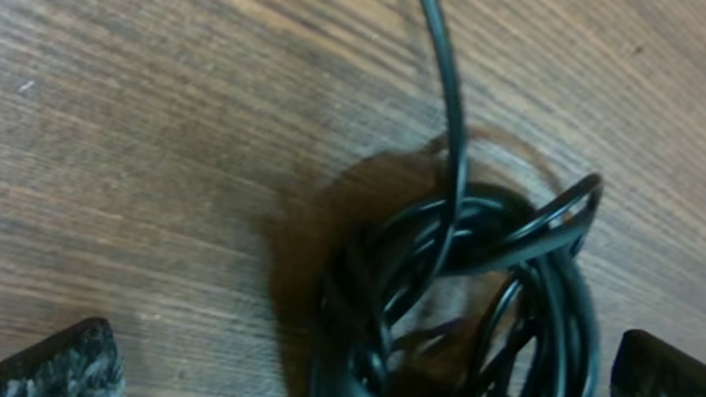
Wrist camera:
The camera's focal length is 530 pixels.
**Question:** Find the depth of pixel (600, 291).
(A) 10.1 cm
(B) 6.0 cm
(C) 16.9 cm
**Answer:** (C)

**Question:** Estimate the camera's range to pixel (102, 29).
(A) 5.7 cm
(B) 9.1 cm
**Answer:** (B)

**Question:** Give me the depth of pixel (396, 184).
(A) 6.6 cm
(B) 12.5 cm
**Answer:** (B)

